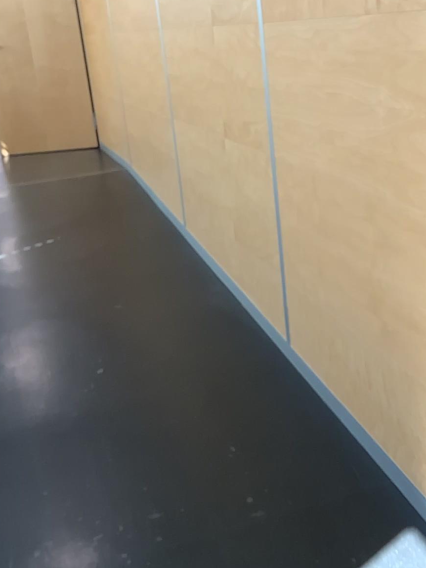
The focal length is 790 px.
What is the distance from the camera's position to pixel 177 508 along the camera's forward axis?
2.47m

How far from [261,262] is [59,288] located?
129 cm

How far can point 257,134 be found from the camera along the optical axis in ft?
10.1

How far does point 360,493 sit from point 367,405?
28 cm

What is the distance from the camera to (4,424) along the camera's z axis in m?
2.99

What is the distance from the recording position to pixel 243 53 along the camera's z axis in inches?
123

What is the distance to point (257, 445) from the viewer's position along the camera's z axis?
273 cm

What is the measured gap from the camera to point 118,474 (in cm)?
264

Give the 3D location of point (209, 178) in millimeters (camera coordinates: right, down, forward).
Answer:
(-15, -527, 3897)

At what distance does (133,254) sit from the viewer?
4518 millimetres

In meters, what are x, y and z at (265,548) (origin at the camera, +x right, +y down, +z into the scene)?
(0.15, 0.75, 2.28)

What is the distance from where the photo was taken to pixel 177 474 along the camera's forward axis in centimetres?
262

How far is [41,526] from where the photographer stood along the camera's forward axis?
96.3 inches

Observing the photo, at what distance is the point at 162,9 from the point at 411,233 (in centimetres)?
259

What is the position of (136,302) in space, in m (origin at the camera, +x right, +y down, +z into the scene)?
(-0.38, 0.09, 3.91)
